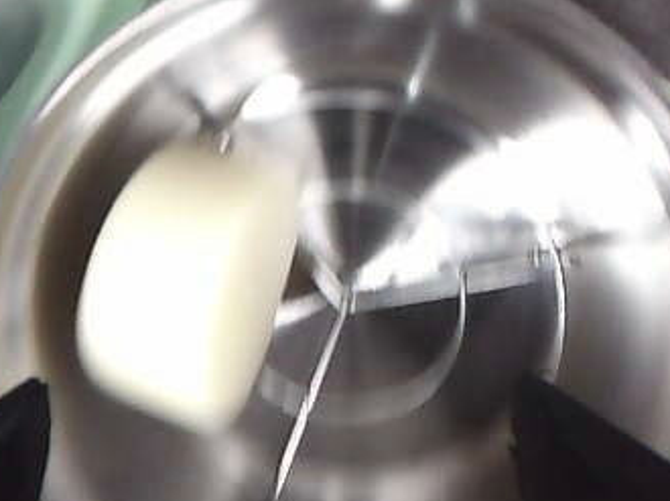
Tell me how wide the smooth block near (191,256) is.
Something like 0.041 meters.

